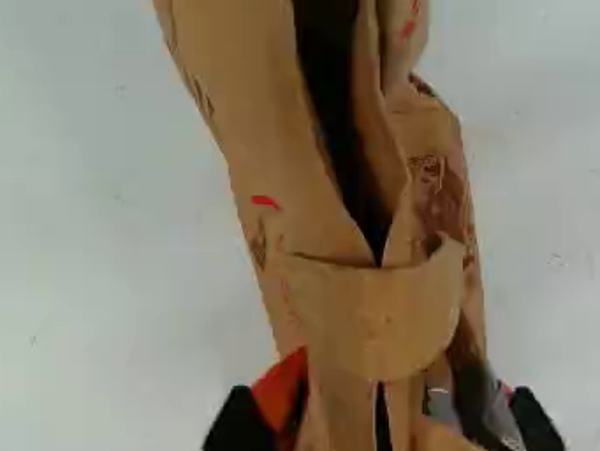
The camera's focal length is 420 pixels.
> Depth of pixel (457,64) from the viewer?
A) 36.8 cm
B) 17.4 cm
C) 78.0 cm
A
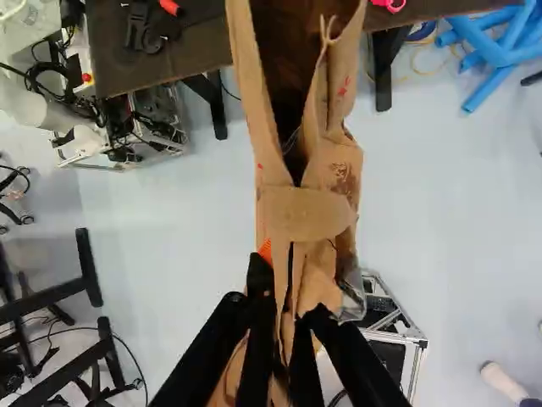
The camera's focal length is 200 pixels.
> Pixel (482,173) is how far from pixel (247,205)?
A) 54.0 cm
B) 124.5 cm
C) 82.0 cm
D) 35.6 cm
B
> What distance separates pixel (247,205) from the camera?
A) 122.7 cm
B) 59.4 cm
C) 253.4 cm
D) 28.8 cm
A
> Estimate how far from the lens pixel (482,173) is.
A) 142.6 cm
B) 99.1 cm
B
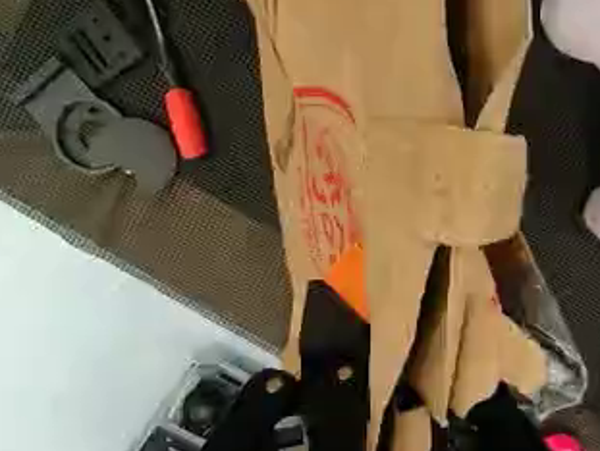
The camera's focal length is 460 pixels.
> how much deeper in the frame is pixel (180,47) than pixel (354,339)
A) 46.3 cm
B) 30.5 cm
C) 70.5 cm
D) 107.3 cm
B
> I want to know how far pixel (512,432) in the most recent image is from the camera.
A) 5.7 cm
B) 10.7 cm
B
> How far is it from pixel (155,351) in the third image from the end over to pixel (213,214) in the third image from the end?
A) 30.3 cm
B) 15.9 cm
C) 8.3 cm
B
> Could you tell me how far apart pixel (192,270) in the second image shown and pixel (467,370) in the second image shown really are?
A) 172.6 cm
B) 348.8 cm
A
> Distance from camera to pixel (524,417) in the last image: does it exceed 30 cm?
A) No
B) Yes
A
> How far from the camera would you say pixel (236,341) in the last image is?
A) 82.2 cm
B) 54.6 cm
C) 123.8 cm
C
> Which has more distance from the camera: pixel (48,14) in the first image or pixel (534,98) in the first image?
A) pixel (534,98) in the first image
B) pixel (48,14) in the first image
B
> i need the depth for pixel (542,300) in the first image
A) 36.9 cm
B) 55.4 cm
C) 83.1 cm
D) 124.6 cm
A
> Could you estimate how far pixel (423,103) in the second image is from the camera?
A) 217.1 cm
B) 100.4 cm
B
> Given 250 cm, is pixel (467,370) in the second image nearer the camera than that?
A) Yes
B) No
A
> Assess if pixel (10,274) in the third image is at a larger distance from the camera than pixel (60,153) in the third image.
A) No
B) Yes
B
